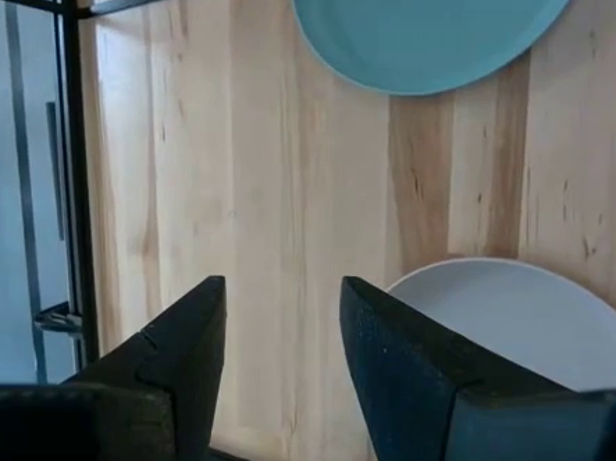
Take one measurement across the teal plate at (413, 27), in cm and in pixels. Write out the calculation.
Real size ≈ 15.7 cm
Edge pixels: (302, 29), (545, 29)
Size in the image = 545 - 302 = 243 px
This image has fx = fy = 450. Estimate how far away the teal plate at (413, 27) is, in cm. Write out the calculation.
Depth = focal length × real size / size in the image = 450 × 15.7 / 243 = 29.1 cm
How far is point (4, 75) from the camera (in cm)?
188.4
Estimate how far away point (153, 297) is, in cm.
46.6
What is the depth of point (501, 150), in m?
0.299
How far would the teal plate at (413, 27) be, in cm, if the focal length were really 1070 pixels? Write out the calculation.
Depth = focal length × real size / size in the image = 1070 × 15.7 / 243 = 69.1 cm
